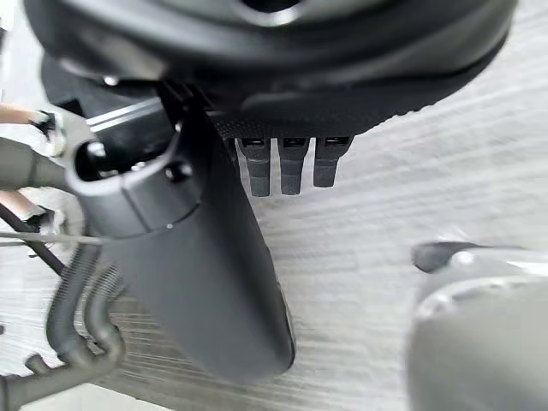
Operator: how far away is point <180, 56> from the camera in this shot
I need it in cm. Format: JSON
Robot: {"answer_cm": 4.5}
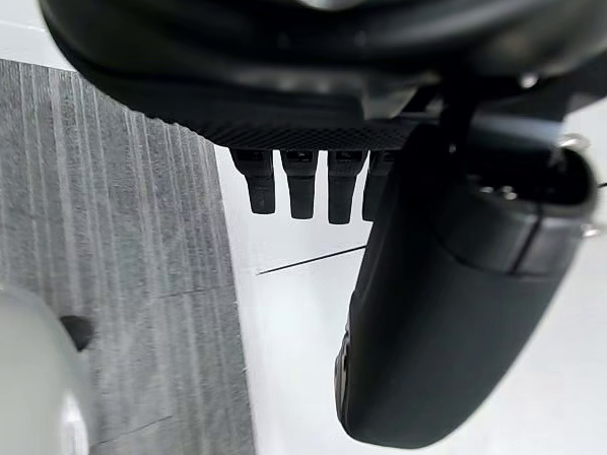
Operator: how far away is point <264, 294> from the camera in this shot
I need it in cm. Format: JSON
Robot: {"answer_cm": 57.9}
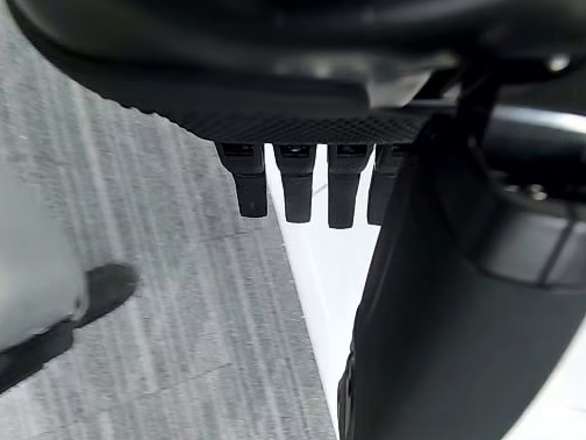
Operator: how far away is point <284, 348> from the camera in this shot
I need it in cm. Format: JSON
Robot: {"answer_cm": 61.1}
